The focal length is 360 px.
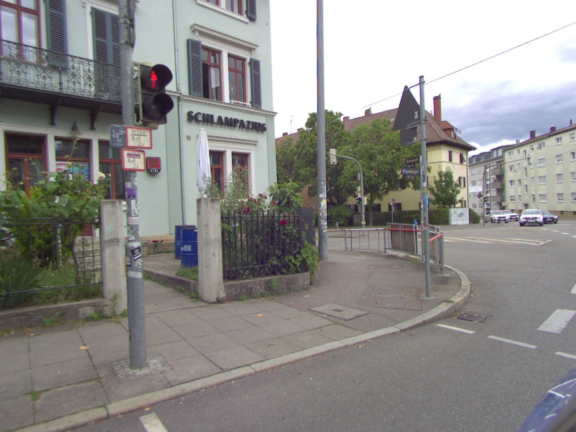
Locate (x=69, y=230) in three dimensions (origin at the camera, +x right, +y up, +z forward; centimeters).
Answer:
(-331, -21, 534)

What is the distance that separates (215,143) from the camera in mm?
12747

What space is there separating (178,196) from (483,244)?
44.2 ft

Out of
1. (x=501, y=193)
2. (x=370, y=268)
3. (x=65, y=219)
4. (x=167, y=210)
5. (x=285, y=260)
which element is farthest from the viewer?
(x=501, y=193)

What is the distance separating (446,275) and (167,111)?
7066mm

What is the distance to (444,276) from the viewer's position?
833 centimetres

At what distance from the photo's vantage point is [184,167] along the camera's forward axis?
1196cm

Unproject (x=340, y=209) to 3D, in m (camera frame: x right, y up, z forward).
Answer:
(6.03, 0.68, 42.87)

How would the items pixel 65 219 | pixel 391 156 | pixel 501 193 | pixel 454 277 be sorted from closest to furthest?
pixel 65 219 < pixel 454 277 < pixel 391 156 < pixel 501 193

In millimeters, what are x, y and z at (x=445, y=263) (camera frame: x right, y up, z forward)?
(4491, -1309, 10714)

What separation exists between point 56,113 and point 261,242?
6631 millimetres

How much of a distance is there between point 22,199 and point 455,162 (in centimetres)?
4701

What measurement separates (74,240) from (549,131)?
263 feet

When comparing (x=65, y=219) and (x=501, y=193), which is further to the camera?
(x=501, y=193)

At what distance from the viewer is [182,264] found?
7399 mm

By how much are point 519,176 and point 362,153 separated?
4945cm

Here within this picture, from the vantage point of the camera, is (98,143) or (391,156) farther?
(391,156)

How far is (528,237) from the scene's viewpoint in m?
19.0

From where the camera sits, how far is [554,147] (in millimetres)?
60238

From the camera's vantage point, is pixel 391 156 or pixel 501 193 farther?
pixel 501 193

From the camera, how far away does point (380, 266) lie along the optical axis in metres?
10.0

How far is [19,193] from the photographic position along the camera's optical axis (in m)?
4.37

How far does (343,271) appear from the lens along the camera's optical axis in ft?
30.5
